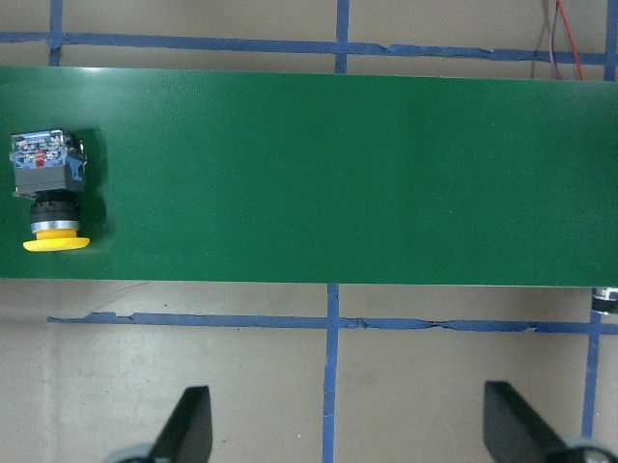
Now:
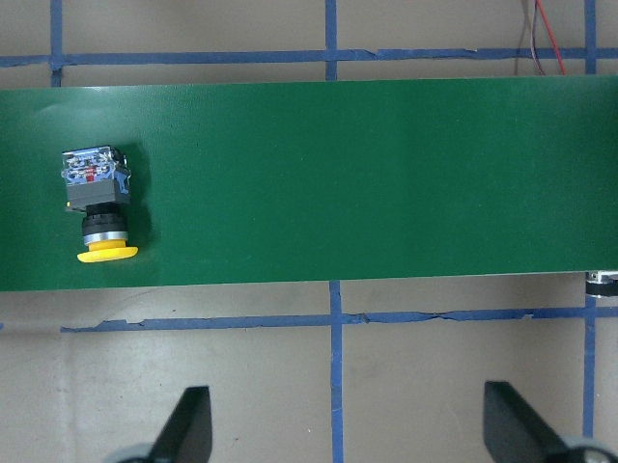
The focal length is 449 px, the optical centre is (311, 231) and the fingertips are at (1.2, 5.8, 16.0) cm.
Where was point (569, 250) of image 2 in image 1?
[573, 264]
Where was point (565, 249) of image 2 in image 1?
[569, 263]
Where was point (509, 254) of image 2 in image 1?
[510, 265]
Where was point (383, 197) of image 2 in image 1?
[383, 199]
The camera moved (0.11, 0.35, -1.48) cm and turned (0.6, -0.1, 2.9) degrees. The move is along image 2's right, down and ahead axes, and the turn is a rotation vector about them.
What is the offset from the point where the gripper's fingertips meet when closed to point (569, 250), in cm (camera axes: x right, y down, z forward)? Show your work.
Match in image 1: (573, 264)
Lens distortion: small
Corrected for the turn = (573, 264) rotated by (-0.6, 0.1, -2.9) degrees = (576, 255)
Disparity in x = 576 - 569 = 7 px, too small to triangulate
Depth by eye ~ 34.2 cm
Right of the camera = (x - centre x) * depth / focal length = (569 - 311) * 34.2 / 449 = 19.7 cm
Down from the camera = (y - centre y) * depth / focal length = (250 - 231) * 34.2 / 449 = 1.4 cm
Offset = (right, down, depth) - fingertips = (19.7, 1.4, 34.2) - (1.2, 5.8, 16.0) = (18.5, -4.4, 18.2) cm
Between the fingers? no
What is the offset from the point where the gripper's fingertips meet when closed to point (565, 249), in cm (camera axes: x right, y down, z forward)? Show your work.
Match in image 1: (569, 263)
Lens distortion: small
Corrected for the turn = (569, 263) rotated by (-0.6, 0.1, -2.9) degrees = (572, 255)
Disparity in x = 572 - 565 = 7 px, too small to triangulate
Depth by eye ~ 34.2 cm
Right of the camera = (x - centre x) * depth / focal length = (565 - 311) * 34.2 / 449 = 19.3 cm
Down from the camera = (y - centre y) * depth / focal length = (249 - 231) * 34.2 / 449 = 1.4 cm
Offset = (right, down, depth) - fingertips = (19.3, 1.4, 34.2) - (1.2, 5.8, 16.0) = (18.1, -4.4, 18.2) cm
Between the fingers? no
